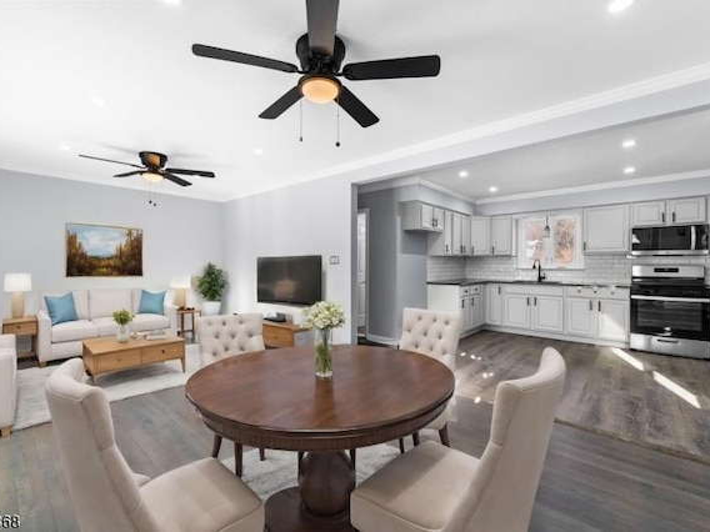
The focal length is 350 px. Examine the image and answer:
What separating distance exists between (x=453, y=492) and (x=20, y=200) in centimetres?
659

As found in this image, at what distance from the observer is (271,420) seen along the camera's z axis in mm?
1257

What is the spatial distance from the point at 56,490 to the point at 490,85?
3.90 m

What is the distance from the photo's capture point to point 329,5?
60.3 inches

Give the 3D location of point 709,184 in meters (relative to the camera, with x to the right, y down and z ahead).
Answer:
(4.90, -1.13, 4.89)

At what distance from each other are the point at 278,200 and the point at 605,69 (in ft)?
15.2

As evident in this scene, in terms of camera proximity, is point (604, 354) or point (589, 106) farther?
point (604, 354)

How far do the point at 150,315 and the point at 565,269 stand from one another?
23.5 ft

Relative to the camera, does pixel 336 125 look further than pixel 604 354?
No

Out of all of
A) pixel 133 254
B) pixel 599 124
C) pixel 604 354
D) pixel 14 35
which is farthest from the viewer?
pixel 133 254

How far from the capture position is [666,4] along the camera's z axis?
6.14ft

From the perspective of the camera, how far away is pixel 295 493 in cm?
191

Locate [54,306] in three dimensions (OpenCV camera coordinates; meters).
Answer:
(-4.20, 0.57, 4.84)

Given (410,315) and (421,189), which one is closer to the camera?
(410,315)

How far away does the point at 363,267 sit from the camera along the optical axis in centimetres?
629

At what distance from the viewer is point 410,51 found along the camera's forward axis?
7.65ft

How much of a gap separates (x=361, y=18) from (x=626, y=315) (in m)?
5.69

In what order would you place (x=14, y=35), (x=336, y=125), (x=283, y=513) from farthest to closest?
(x=336, y=125), (x=14, y=35), (x=283, y=513)

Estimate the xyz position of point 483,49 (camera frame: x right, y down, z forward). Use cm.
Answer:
(83, -140, 227)

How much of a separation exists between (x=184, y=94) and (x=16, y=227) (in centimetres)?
410

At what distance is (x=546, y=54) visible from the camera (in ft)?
7.60

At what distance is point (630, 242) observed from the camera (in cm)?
547

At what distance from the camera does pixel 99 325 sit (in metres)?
4.86
